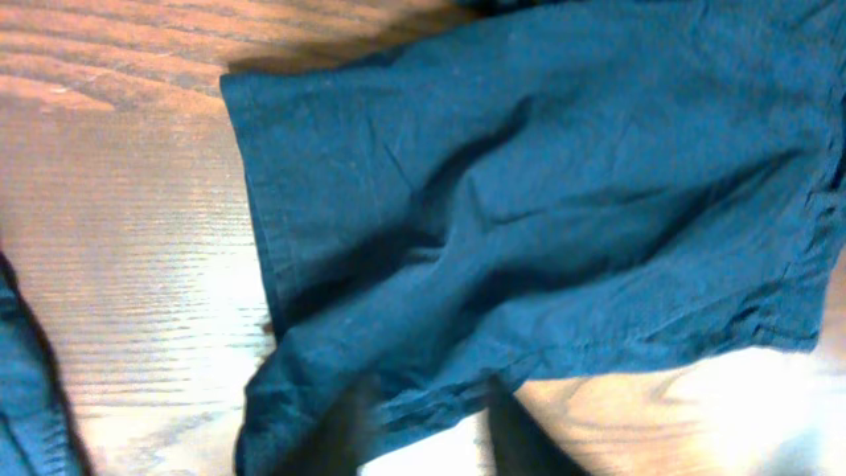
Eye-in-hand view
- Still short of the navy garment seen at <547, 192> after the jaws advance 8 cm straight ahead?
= Yes
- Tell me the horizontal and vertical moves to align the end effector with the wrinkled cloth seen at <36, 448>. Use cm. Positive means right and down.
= -21.6, +13.7
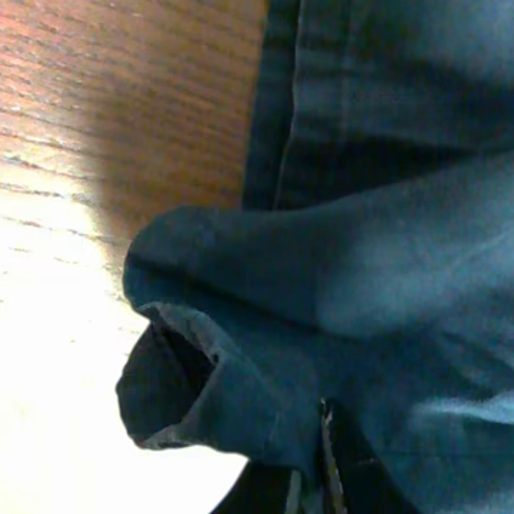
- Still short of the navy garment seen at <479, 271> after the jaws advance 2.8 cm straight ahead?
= Yes
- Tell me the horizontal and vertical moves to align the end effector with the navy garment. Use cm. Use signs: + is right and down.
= +5.0, -0.8
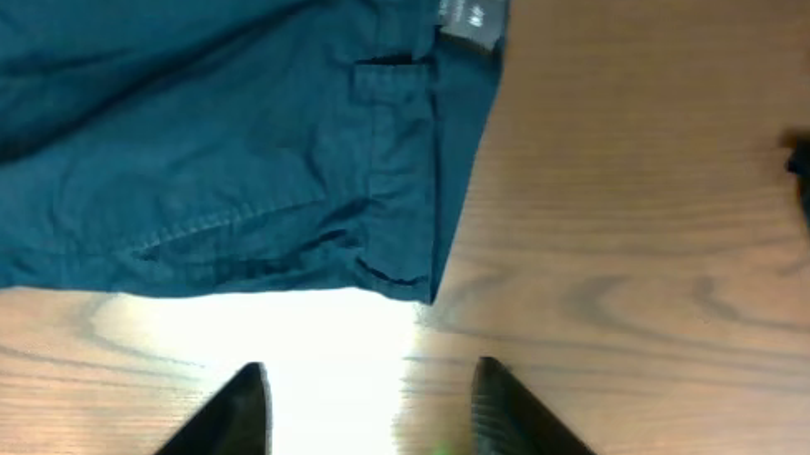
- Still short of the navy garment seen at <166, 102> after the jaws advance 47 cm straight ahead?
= No
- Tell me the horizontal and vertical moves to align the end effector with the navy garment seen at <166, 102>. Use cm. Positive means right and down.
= -10.6, -0.3
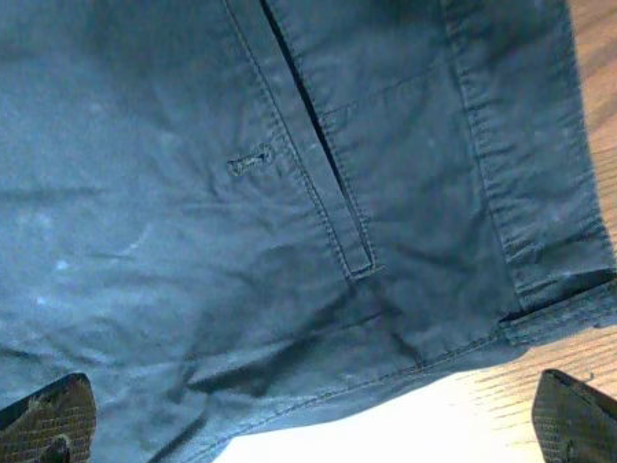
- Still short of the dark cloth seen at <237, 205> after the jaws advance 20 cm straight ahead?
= No
